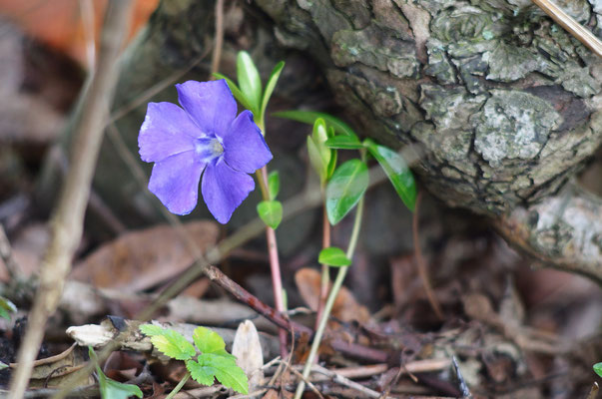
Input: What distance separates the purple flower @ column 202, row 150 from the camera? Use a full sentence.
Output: Relative to the camera, the purple flower @ column 202, row 150 sits at a depth of 18.9 centimetres.
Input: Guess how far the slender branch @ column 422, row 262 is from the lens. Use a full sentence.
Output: The slender branch @ column 422, row 262 sits 23.4 centimetres from the camera.
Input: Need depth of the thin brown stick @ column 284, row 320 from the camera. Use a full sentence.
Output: From the lens, the thin brown stick @ column 284, row 320 is about 18.9 centimetres away.
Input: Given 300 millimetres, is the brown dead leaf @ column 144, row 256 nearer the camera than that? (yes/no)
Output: yes
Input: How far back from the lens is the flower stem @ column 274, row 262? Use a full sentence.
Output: Relative to the camera, the flower stem @ column 274, row 262 sits at a depth of 19.8 centimetres.
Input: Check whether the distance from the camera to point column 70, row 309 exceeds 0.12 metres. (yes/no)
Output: yes
